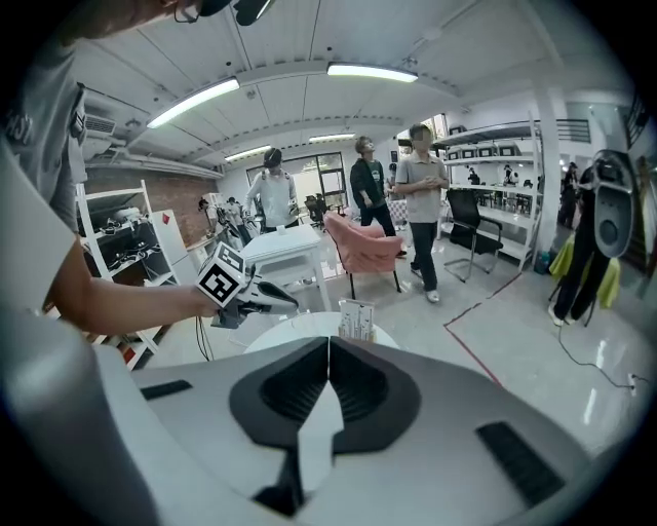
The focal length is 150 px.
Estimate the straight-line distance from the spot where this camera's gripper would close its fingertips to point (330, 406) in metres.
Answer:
0.319

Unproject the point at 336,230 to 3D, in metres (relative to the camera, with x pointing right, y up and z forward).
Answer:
(0.050, 0.285, 1.303)

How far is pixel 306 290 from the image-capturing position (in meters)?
1.944

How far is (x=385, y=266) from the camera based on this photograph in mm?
1456

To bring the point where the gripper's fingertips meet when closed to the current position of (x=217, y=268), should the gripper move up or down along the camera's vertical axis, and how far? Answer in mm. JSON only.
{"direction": "up", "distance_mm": 46}

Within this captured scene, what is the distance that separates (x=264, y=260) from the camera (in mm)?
922

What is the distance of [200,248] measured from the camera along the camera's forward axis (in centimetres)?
260.9

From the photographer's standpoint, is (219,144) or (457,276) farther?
(219,144)

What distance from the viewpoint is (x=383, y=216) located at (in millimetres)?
2045

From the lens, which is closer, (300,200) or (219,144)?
(219,144)

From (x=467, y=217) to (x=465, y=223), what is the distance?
0.972ft

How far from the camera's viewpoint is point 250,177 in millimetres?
4220

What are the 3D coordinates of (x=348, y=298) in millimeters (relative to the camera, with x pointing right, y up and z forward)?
(194, -365, 1627)

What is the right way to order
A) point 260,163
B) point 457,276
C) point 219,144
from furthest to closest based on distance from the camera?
point 260,163, point 219,144, point 457,276

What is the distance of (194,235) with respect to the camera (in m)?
3.019

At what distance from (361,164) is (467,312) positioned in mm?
2009

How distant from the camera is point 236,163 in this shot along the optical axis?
12.863 ft

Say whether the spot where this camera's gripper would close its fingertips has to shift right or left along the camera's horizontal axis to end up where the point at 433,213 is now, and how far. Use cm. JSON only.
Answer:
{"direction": "right", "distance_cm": 93.5}

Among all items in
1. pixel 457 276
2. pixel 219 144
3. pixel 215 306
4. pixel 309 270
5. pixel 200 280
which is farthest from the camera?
pixel 219 144

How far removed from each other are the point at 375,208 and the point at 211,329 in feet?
8.349

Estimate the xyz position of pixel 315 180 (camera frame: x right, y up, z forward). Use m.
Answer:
(-0.459, 2.636, 4.537)

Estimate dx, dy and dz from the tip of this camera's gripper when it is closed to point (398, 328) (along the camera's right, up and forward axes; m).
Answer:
(0.564, -0.468, 1.049)

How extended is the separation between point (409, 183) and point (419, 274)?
1.065 meters

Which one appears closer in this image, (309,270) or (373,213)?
(309,270)

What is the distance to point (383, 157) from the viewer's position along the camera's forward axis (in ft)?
14.576

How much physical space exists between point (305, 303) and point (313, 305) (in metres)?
0.110

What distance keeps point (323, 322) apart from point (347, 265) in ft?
3.098
